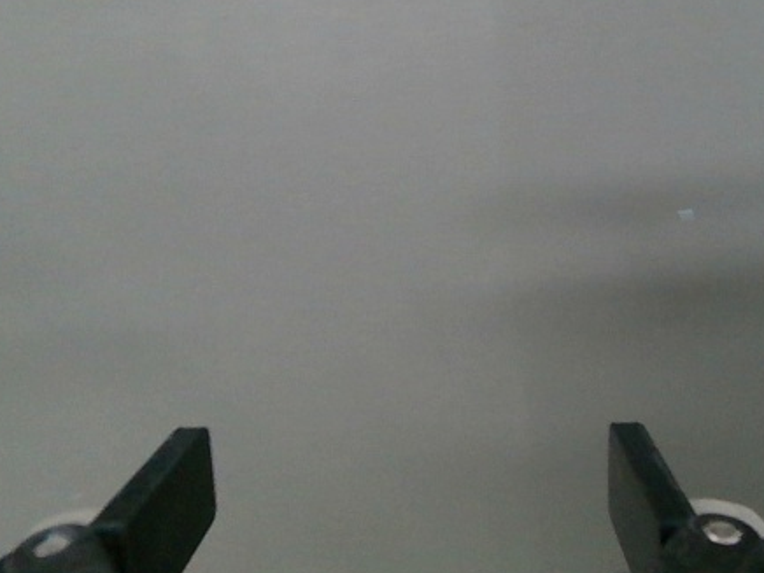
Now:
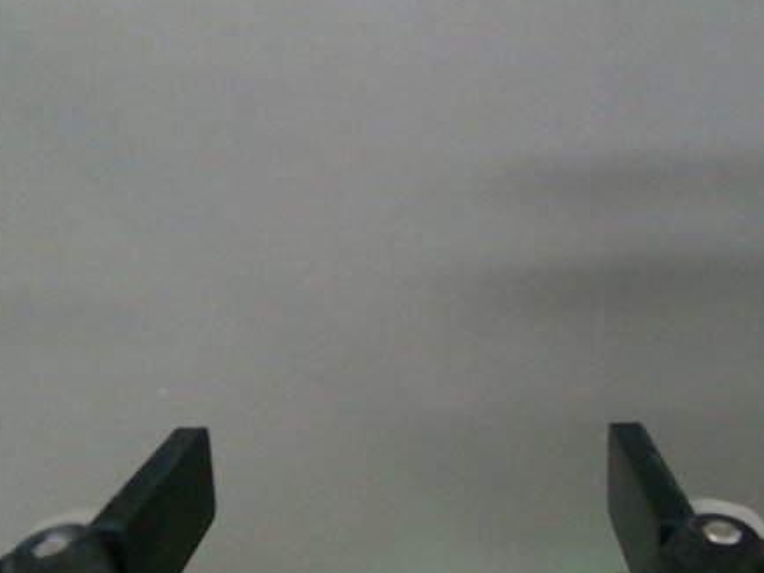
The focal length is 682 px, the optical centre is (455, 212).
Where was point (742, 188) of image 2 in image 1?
[649, 279]
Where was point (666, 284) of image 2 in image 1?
[579, 379]
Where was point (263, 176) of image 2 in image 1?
[164, 277]
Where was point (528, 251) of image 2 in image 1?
[435, 348]
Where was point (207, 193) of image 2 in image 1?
[110, 295]
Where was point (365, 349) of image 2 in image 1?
[276, 450]
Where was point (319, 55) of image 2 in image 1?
[214, 157]
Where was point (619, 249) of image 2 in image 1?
[528, 344]
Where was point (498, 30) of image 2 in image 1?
[390, 128]
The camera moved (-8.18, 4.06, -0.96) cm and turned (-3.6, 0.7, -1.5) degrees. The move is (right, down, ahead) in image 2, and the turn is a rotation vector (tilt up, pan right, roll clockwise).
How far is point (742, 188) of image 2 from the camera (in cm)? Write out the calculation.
In image 1: (649, 279)
Lens distortion: small
Corrected for the turn = (649, 279) rotated by (3.6, -0.7, 1.5) degrees = (638, 241)
Disparity in x = 638 − 742 = -104 px
Pixels from centre = 638 − 455 = 183 px
Depth = (focal length × move right − pixels from centre × move ahead) / disparity = (682 × (-8.18) − 183 × (-0.96)) / (-104) = (-5578.76 − (-175.68)) / (-104) = -5403.08 / (-104) = 52.0 cm
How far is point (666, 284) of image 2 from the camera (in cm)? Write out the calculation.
In image 1: (579, 379)
Lens distortion: small
Corrected for the turn = (579, 379) rotated by (3.6, -0.7, 1.5) degrees = (565, 337)
Disparity in x = 565 − 666 = -101 px
Pixels from centre = 565 − 455 = 110 px
Depth = (focal length × move right − pixels from centre × move ahead) / disparity = (682 × (-8.18) − 110 × (-0.96)) / (-101) = (-5578.76 − (-105.6)) / (-101) = -5473.16 / (-101) = 54.2 cm
